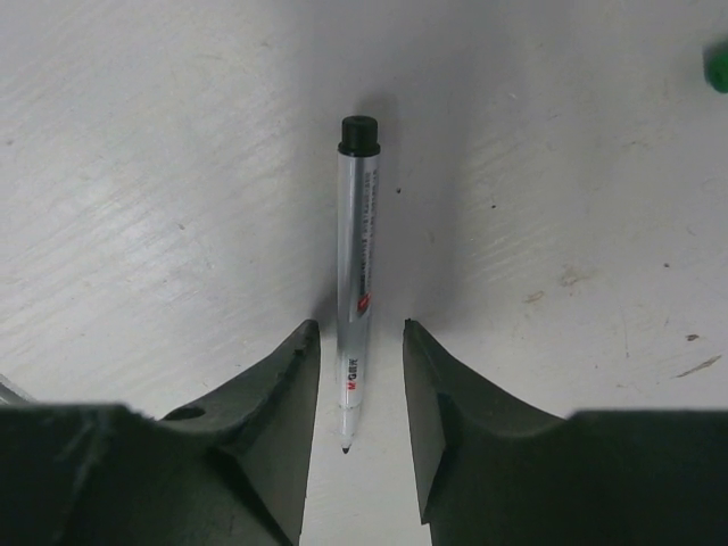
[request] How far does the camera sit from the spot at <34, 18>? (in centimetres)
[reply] 10cm
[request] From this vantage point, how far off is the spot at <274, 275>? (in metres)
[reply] 0.14m
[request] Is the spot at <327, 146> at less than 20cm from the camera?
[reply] yes
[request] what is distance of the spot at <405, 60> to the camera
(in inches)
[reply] 4in
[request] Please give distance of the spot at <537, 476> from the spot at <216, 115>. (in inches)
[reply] 4in
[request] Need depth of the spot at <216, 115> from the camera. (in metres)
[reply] 0.11m
